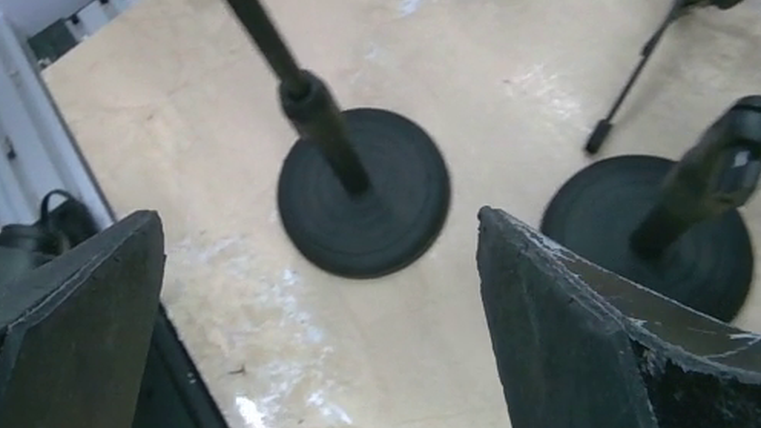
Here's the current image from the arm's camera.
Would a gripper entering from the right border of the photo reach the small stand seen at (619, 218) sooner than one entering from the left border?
yes
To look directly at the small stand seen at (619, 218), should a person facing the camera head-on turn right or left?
left
